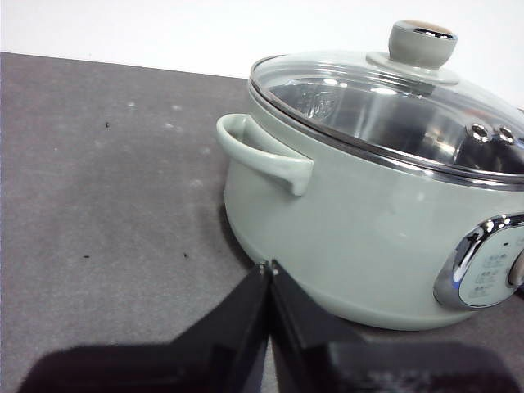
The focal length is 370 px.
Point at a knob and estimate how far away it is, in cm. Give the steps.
Pixel: (419, 44)
Opposite edges: (390, 37), (451, 52)
Span in the image = sqrt((451 - 390)^2 + (52 - 37)^2) = 63 px
Actual span ≈ 4.3 cm
Distance = focal length * actual span / span in the image = 370 * 4.3 / 63 = 25.3 cm
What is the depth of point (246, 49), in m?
0.768
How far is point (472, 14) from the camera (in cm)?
85.7
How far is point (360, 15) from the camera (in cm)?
79.1
